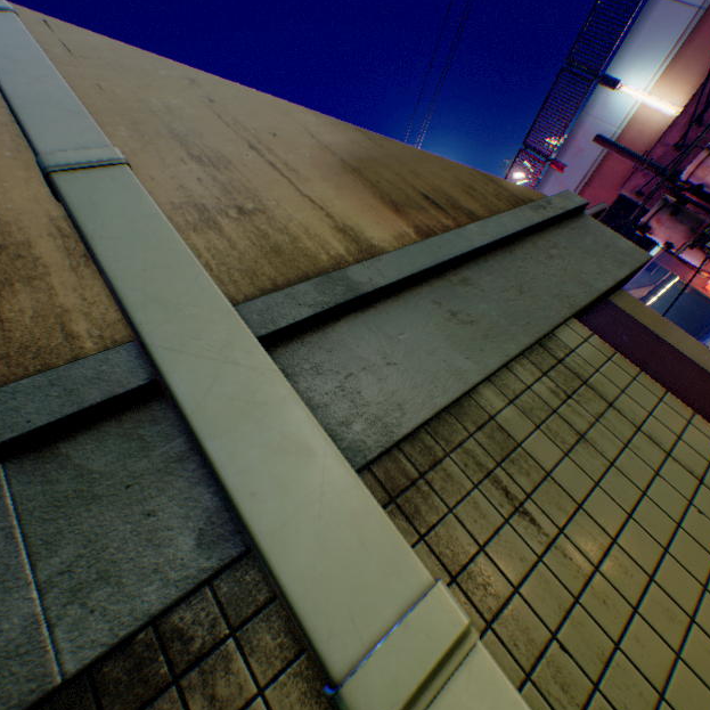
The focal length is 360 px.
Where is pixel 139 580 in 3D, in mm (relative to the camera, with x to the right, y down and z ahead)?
(-533, 558, 918)

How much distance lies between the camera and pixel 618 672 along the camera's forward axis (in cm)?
102

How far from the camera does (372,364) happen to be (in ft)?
4.82

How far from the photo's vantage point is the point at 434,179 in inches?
106

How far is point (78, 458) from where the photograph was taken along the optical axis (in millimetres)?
1058

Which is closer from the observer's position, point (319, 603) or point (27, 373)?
point (319, 603)

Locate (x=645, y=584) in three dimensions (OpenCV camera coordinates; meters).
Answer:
(0.94, 0.74, 1.18)

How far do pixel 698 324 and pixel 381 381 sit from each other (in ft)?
205

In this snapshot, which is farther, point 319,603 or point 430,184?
point 430,184

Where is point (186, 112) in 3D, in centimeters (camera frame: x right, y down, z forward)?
(-119, -172, 257)

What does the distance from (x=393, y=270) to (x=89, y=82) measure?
2675mm

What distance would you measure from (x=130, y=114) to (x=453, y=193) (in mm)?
2234

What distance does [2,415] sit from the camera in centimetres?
102

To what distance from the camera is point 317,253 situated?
6.21 feet

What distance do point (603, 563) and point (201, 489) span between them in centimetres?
130

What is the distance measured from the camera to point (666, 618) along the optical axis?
1130mm

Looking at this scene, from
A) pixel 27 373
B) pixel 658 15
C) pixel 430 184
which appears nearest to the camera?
pixel 27 373

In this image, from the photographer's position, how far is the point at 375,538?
0.88 metres

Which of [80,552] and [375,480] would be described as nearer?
[80,552]

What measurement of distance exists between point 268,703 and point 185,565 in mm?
367

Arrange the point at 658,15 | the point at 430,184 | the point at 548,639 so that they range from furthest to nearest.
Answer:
1. the point at 658,15
2. the point at 430,184
3. the point at 548,639

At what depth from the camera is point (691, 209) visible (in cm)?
1002

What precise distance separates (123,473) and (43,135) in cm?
161
